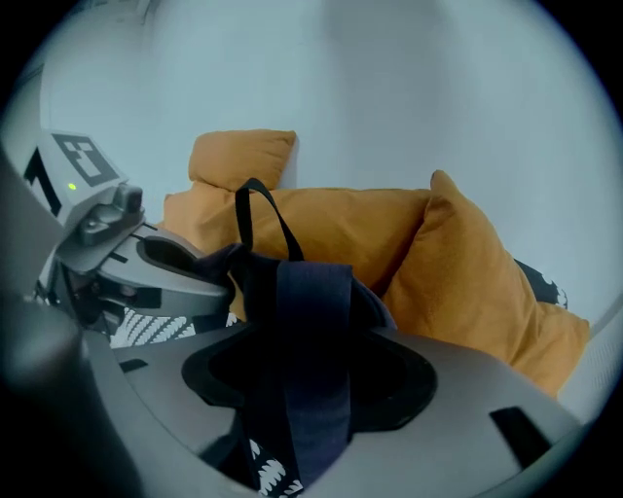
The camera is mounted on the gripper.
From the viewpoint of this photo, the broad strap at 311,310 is 3.1 inches away.
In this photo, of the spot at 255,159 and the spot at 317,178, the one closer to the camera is the spot at 255,159.
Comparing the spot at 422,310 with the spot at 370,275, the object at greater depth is the spot at 370,275.
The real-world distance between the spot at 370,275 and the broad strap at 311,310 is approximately 4.2 inches.
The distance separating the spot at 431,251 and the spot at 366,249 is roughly 2.6 inches.
